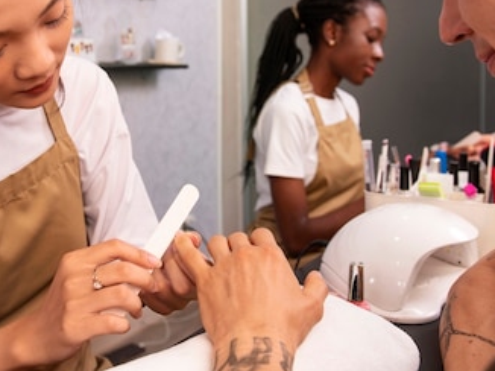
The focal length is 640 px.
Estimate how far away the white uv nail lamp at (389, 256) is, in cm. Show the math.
Opposite edges: (321, 259), (477, 259)
Physical span ≈ 23.6 cm
Span in the image = 477 - 321 = 156 px
Depth = focal length × physical span / span in the image = 640 × 23.6 / 156 = 96.8 cm
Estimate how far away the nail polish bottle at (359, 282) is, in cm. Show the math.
Opposite edges: (353, 262), (358, 306)
Physical span ≈ 6.2 cm
Span in the image = √((358 - 353)² + (306 - 262)²) = 44 px
Depth = focal length × physical span / span in the image = 640 × 6.2 / 44 = 90.2 cm
